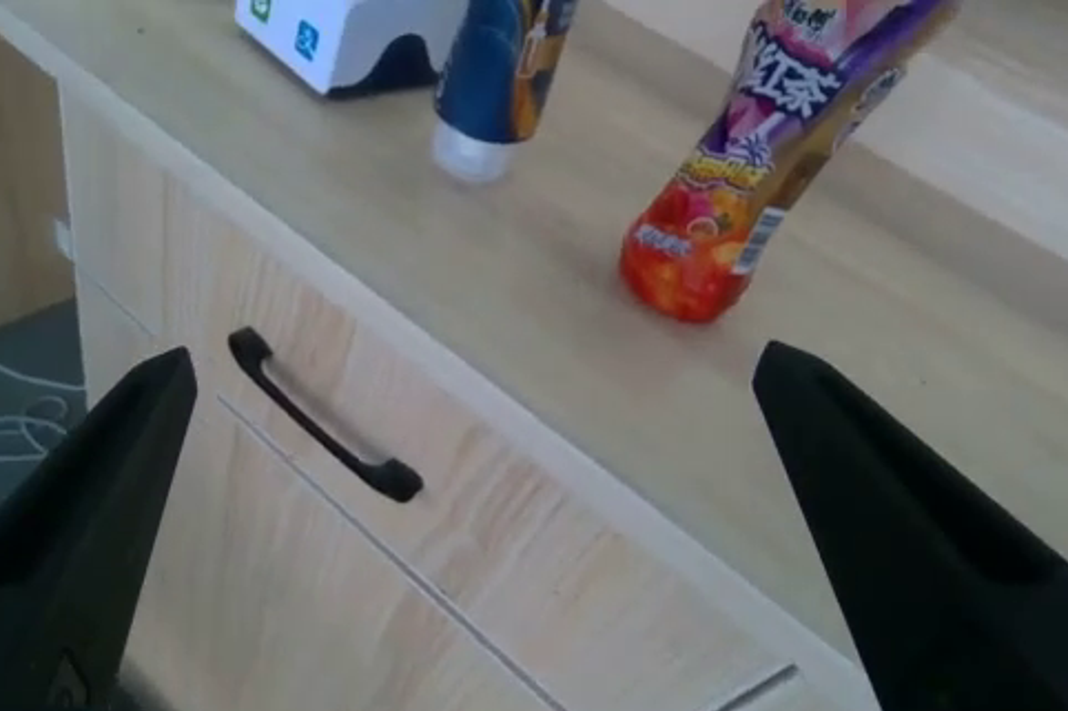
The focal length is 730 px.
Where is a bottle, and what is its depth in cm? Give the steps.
Pixel: (497, 80)
Edges: (449, 66), (545, 99)
Size in the image = sqrt((545 - 449)^2 + (99 - 66)^2) = 102 px
Actual size: about 5.2 cm
Distance from the camera = focal length * actual size / size in the image = 730 * 5.2 / 102 = 37.2 cm
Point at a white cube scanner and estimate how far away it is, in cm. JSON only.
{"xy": [357, 45], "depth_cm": 40.6}
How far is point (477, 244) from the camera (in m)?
0.37
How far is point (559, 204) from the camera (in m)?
0.41
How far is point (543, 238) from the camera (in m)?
0.39
